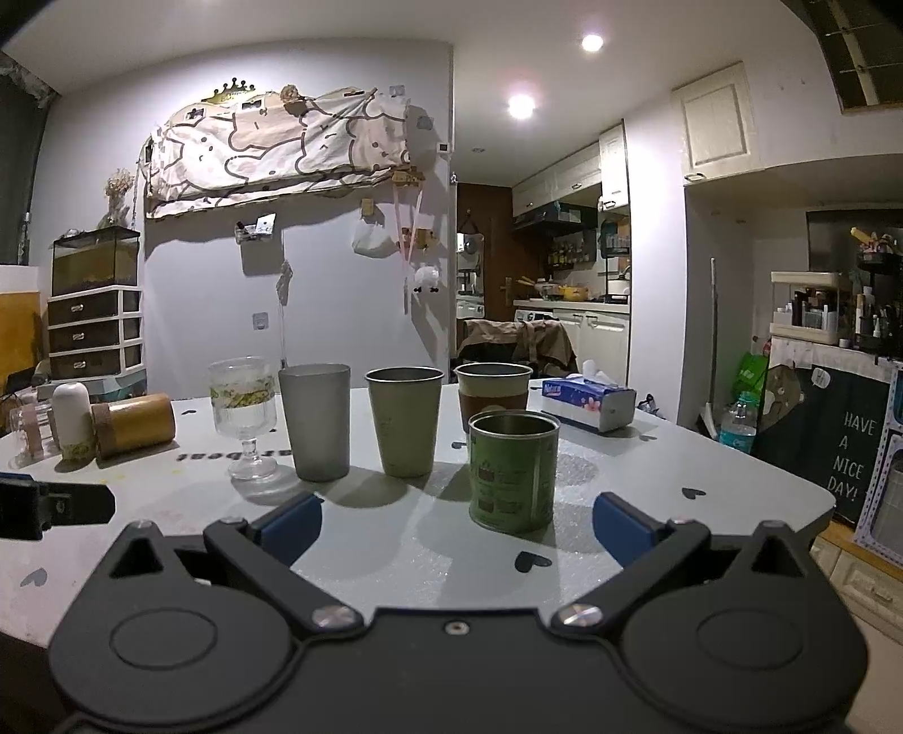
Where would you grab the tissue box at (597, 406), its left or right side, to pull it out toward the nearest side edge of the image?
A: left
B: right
B

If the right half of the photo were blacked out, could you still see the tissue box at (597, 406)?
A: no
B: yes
A

